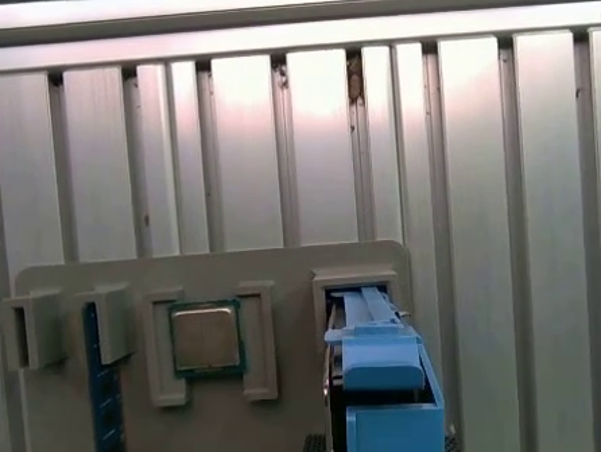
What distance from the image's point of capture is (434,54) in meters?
0.286

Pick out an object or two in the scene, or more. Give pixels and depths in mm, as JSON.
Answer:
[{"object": "blue memory stick", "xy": [99, 416], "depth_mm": 262}, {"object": "square silver chip", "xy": [206, 336], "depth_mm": 269}]

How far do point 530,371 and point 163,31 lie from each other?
0.885ft

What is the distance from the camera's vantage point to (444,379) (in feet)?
0.915

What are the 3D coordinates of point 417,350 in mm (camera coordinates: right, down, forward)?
(27, 28, 120)

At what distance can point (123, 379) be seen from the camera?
0.285 m

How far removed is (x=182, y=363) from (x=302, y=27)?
184 mm

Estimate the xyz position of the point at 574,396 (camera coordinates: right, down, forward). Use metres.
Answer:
(0.148, 0.092, 0.273)

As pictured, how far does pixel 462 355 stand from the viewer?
27.8cm

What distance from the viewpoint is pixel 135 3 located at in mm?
294

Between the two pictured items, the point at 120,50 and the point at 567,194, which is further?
the point at 120,50

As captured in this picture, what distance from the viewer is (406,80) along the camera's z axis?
0.283 metres

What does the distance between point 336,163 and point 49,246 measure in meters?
0.162

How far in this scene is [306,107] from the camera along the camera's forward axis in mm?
288

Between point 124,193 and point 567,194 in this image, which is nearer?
point 567,194

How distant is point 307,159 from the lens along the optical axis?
0.287 meters

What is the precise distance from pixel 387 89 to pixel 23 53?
0.641 ft
